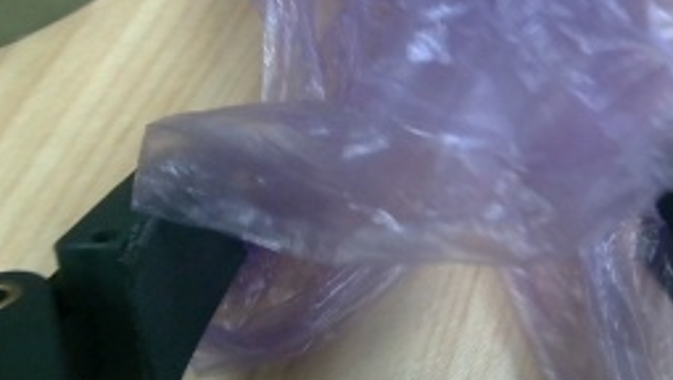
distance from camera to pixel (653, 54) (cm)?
9.9
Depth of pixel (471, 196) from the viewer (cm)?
9.1
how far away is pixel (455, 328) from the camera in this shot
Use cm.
9.8
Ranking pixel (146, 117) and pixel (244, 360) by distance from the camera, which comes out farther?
pixel (146, 117)
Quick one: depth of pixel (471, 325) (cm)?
9.3
